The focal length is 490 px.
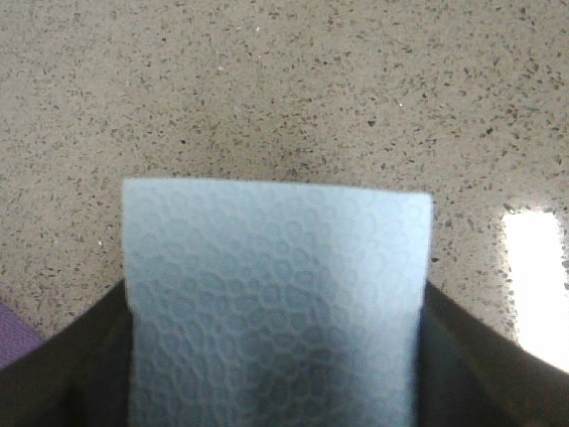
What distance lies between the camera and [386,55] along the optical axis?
0.23 meters

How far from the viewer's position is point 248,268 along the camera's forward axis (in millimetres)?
93

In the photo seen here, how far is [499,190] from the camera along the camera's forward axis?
0.703 feet

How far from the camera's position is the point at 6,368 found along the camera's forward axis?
0.243 ft

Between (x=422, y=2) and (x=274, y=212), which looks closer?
(x=274, y=212)

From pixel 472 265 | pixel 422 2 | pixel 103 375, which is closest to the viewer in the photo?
pixel 103 375

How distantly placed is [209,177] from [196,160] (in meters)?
0.01

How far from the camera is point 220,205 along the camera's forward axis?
9.3 centimetres

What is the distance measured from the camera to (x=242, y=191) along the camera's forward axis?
9.3 centimetres

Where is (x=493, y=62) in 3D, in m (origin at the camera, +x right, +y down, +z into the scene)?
(0.094, -0.068, 0.222)

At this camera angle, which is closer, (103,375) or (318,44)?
(103,375)

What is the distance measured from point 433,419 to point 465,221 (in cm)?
13.9

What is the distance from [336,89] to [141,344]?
0.17 metres

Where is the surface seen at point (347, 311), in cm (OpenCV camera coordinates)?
(1.2, 1.8, 9.4)

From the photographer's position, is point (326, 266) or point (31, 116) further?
point (31, 116)

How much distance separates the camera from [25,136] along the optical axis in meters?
0.27

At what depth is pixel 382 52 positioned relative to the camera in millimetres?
233

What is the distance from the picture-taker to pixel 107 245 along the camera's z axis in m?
0.25

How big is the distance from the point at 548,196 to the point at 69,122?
235 mm

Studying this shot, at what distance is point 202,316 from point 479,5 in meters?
0.20

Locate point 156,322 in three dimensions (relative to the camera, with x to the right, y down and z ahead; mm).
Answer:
(-24, 21, 95)

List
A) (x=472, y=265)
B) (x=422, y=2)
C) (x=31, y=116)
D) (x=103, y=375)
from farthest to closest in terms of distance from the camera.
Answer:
(x=31, y=116) → (x=422, y=2) → (x=472, y=265) → (x=103, y=375)

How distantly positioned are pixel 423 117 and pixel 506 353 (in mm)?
160
